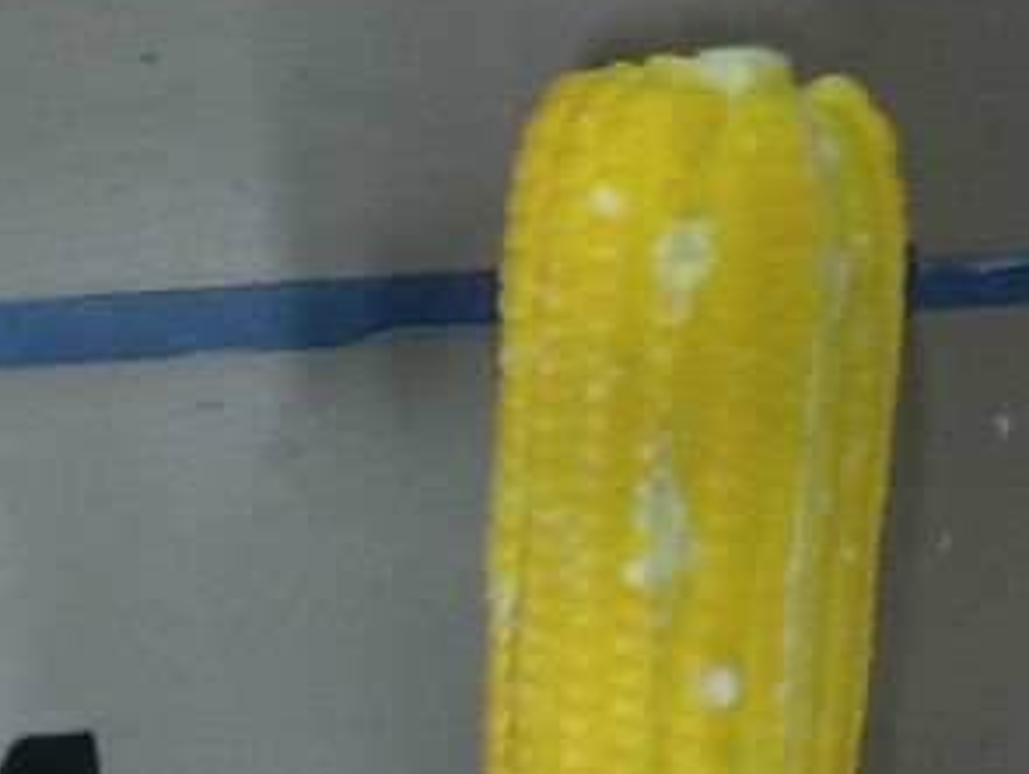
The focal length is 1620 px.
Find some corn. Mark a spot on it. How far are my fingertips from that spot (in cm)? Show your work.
Where the fingertips would meet: pixel (583, 767), depth ≈ 16.0 cm
Corn: pixel (708, 215), depth ≈ 18.9 cm
Forward = object depth − fingertip depth = 18.9 − 16.0 = 2.9 cm
Right of the fingertips ≈ 1.7 cm
Down from the fingertips ≈ -5.4 cm
Total distance = √(forward² + right² + down²) = √(2.9² + 1.7² + (-5.4)²) = 6.4 cm
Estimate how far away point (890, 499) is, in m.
0.237
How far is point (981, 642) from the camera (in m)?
0.238
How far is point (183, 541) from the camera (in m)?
0.242
